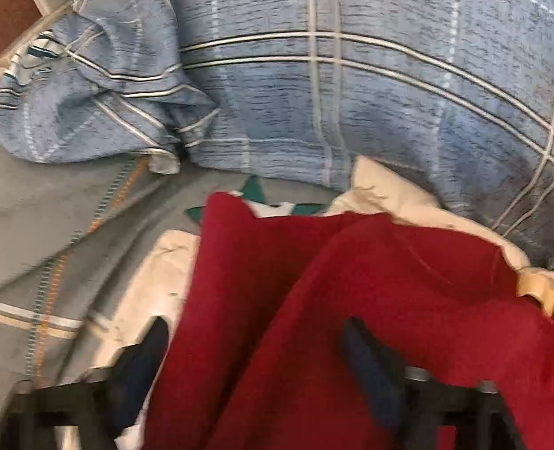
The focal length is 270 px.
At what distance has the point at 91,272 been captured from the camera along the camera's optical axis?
0.588 feet

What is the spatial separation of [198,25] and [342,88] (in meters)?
0.113

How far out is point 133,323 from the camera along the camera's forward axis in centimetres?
16.4

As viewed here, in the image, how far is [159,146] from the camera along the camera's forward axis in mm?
193

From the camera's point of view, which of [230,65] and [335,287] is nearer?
[335,287]

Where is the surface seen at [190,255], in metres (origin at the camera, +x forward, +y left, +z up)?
(0.189, 0.062, -0.022)

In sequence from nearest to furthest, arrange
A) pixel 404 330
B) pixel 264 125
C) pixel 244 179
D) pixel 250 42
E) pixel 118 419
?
pixel 118 419, pixel 404 330, pixel 250 42, pixel 264 125, pixel 244 179

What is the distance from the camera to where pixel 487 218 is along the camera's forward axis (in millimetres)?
151

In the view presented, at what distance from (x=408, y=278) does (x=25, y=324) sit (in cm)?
27.1

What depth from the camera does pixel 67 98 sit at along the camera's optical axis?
0.494 ft

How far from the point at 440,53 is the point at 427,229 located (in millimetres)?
102

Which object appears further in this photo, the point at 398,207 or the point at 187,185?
the point at 187,185

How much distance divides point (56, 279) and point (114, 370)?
15.6cm

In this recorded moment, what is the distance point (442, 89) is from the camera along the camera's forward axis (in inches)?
4.47

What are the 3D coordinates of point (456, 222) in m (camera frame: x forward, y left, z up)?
(0.158, -0.122, 0.004)

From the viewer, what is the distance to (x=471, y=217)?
158 mm

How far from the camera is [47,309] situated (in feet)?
0.500
